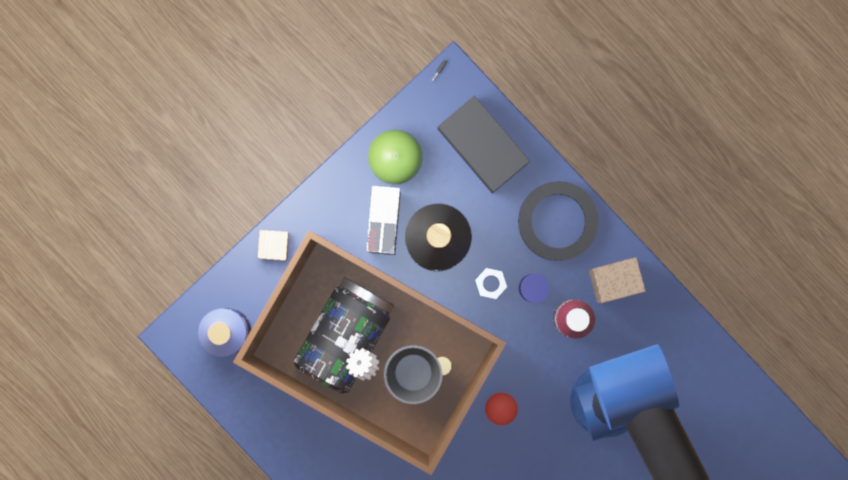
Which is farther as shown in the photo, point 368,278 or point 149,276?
point 149,276

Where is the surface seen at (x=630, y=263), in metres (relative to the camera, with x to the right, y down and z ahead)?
(0.283, 0.032, 3.185)

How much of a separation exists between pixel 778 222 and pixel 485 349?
818mm

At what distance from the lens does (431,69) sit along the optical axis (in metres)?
3.285

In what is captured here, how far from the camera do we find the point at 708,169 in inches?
153.17

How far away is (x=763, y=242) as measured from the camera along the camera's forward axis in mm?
3888

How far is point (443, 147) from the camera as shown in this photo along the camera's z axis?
10.769 feet

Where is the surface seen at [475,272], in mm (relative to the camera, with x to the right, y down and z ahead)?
(73, 46, 3279)

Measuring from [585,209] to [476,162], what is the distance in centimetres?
17.1

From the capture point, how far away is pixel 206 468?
3.881 m

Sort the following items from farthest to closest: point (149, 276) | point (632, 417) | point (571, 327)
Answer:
1. point (149, 276)
2. point (571, 327)
3. point (632, 417)

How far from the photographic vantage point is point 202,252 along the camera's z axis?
388.8 cm

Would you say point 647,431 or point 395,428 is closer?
point 647,431

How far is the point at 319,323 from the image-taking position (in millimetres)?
3207

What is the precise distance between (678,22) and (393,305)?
36.99 inches

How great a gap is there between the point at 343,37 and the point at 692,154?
617mm

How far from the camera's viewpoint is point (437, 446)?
124.01 inches

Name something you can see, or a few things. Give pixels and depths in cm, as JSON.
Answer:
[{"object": "bottle", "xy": [438, 237], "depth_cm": 296.9}, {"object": "box", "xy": [616, 280], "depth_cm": 318.4}]
